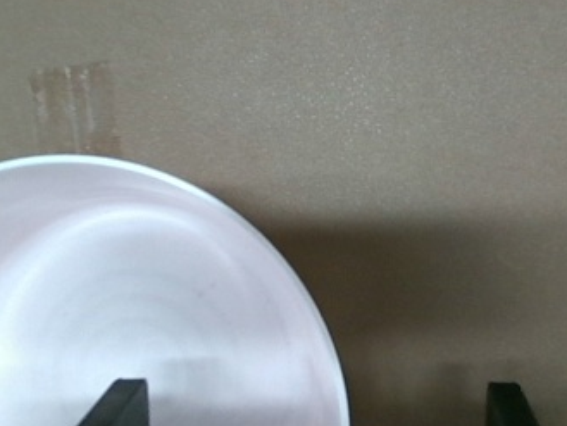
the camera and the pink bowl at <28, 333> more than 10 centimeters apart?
yep

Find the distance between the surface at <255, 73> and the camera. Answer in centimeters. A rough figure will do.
18 centimeters or so.

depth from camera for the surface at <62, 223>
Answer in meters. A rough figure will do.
It's about 0.19 meters away.

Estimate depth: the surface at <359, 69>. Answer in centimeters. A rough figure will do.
I'd estimate 18 centimeters.

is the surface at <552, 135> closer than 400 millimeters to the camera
yep

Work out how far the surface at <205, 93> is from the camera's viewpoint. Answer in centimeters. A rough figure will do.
Depth: 19 centimeters.

